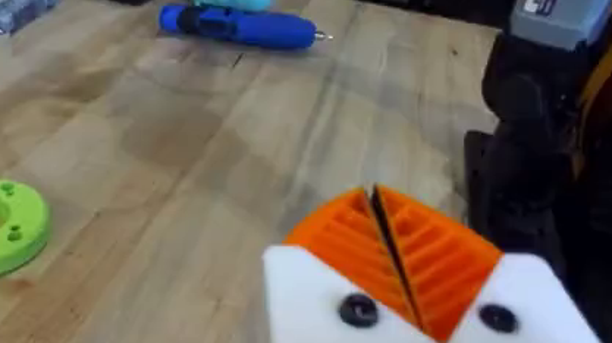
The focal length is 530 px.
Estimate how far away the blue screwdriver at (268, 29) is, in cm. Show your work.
Actual size ≈ 23.3 cm
Edge pixels: (160, 19), (329, 36)
Size in pixels = √((329 − 160)² + (36 − 19)²) = 170 px
Distance from the camera = focal length × actual size / size in pixels = 530 × 23.3 / 170 = 72.6 cm
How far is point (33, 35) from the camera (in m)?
0.67
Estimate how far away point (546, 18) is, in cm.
39.3
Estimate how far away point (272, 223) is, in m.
0.43
